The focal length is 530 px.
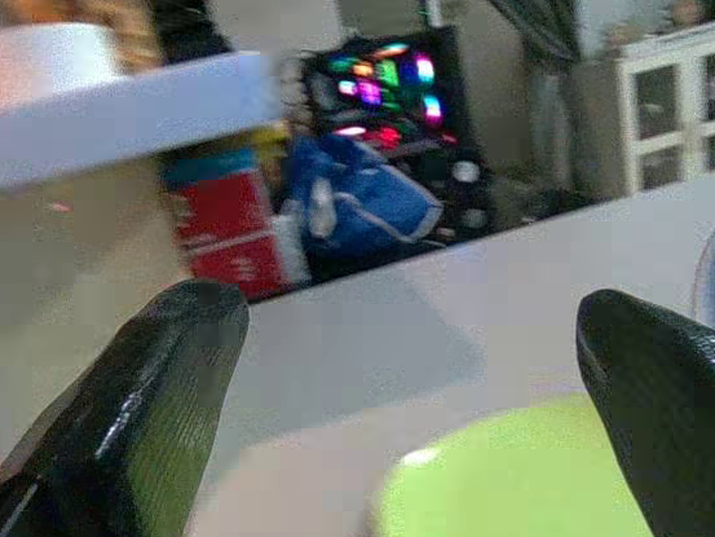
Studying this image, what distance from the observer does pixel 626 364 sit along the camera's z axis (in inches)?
3.30

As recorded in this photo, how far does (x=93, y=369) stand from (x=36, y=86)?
289mm

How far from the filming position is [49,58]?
29.7cm

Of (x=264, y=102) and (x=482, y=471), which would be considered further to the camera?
(x=482, y=471)

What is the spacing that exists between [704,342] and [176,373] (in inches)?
2.82

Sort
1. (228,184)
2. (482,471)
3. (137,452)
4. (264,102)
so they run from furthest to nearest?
1. (228,184)
2. (482,471)
3. (264,102)
4. (137,452)

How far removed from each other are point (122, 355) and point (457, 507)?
0.336 metres

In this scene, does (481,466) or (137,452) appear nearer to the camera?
(137,452)

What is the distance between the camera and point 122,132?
10.48 inches

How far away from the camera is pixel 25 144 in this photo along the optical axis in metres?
0.261

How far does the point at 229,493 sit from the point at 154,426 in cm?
41.7

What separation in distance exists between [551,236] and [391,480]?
22.97 inches

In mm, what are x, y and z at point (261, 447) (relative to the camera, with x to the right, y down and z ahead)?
(-88, 164, 491)

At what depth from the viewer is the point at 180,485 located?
0.075 m

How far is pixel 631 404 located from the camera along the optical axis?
3.27 inches

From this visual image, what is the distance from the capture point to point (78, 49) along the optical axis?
0.307m

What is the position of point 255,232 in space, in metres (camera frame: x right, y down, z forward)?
(-0.173, -0.063, 0.907)

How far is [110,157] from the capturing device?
0.894ft

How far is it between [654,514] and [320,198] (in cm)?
90.1

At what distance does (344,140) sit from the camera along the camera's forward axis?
99.2 cm

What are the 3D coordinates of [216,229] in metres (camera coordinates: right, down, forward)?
(-0.236, -0.067, 0.895)

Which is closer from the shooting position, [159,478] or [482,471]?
[159,478]

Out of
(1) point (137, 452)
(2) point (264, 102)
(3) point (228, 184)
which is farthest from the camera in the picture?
(3) point (228, 184)
